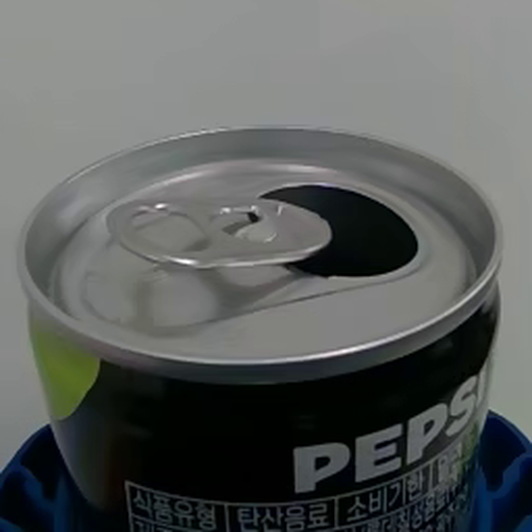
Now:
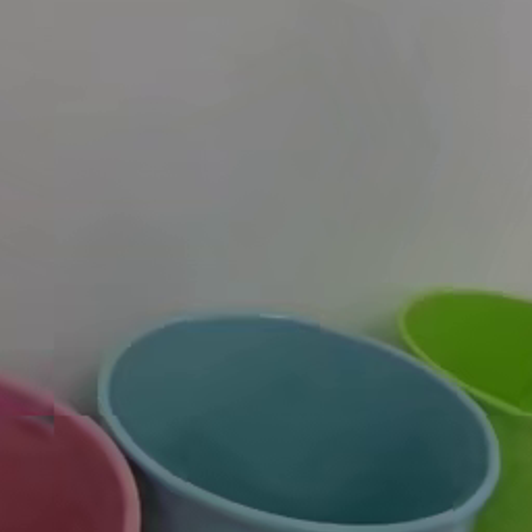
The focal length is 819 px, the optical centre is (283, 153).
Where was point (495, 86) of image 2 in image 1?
out of view
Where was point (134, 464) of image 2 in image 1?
out of view
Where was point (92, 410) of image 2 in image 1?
out of view
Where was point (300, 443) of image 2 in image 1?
out of view
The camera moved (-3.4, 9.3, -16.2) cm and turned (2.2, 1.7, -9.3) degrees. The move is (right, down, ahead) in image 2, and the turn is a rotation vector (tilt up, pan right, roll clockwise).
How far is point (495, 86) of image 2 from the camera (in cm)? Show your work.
Match in image 1: out of view, so can't triangulate
Depth by eye ≈ 49.6 cm
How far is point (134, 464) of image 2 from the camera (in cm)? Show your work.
Match in image 1: out of view, so can't triangulate
Depth by eye ≈ 28.1 cm
